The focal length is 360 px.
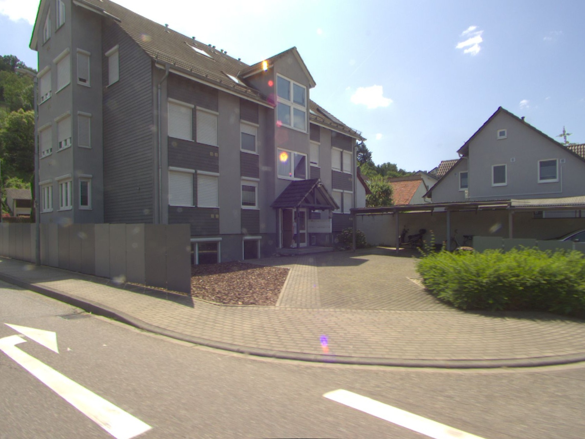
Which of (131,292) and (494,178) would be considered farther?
(494,178)

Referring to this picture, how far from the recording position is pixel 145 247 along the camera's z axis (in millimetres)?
8618

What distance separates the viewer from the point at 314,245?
21.6 meters

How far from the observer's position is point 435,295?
7.49m

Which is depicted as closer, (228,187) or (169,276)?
(169,276)

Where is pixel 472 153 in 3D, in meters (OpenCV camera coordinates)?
(12.66, -4.48, 25.04)

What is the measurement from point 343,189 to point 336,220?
2.19 metres

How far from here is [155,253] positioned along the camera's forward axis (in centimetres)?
834

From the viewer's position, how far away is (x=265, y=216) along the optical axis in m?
18.4

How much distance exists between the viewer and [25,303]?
7.44 metres

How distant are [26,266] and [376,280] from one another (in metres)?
11.6

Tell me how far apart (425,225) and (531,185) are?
298 inches

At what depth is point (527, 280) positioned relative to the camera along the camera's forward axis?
6468 mm

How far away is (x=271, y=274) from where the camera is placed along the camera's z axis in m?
10.7

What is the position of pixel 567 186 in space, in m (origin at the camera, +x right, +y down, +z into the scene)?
(16.71, -1.93, 21.56)

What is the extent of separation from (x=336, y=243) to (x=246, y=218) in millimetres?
8096

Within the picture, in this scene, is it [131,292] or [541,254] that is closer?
[541,254]

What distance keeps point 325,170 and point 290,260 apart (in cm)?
947

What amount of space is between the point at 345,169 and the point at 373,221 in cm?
388

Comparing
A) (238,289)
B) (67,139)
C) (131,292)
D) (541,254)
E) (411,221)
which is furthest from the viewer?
(411,221)

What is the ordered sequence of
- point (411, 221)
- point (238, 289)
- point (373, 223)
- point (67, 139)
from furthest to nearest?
1. point (373, 223)
2. point (411, 221)
3. point (67, 139)
4. point (238, 289)

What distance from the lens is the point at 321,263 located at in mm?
13582

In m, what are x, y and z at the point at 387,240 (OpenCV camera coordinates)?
(6.26, 1.33, 23.57)
